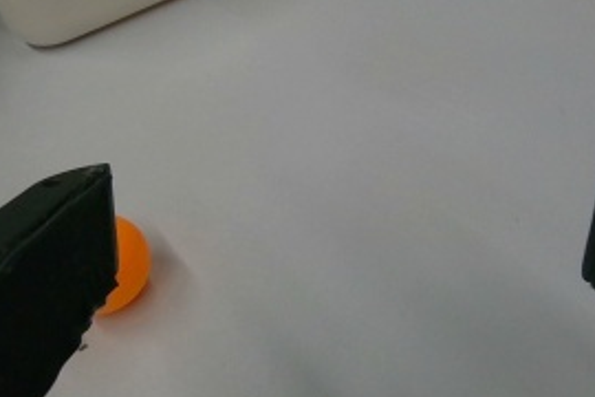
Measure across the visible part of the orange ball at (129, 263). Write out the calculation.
Real size ≈ 3.3 cm
Edges: (120, 307), (137, 227)
Apparent size = √((137 − 120)² + (307 − 227)²) = 82 px
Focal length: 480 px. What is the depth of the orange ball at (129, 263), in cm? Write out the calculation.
Distance from the camera = focal length × real size ÷ apparent size = 480 × 3.3 ÷ 82 = 19.3 cm
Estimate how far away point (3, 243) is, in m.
0.063
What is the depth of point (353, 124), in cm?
26.7
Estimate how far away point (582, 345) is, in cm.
16.6
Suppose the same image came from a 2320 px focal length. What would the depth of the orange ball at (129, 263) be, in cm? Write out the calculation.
Distance from the camera = focal length × real size ÷ apparent size = 2320 × 3.3 ÷ 82 = 93.4 cm
